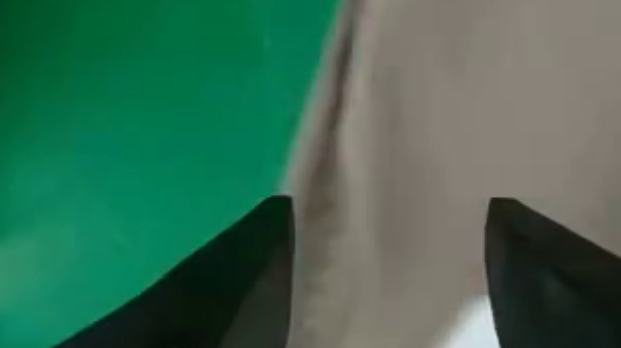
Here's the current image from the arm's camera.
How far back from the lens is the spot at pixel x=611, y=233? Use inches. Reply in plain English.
From the viewpoint of this photo, the spot at pixel x=611, y=233 is 6.7 inches away.
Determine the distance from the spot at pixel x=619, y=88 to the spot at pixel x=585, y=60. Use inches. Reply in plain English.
In the real scene, the spot at pixel x=619, y=88 and the spot at pixel x=585, y=60 are separated by 0.4 inches, point to point.
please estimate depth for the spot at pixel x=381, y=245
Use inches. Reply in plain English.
The camera depth at the spot at pixel x=381, y=245 is 8.0 inches.
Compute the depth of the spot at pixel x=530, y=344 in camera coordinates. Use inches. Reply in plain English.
The camera depth at the spot at pixel x=530, y=344 is 3.5 inches.
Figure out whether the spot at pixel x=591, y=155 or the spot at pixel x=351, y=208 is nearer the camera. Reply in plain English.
Between the spot at pixel x=591, y=155 and the spot at pixel x=351, y=208, the nearer to the camera turns out to be the spot at pixel x=591, y=155.
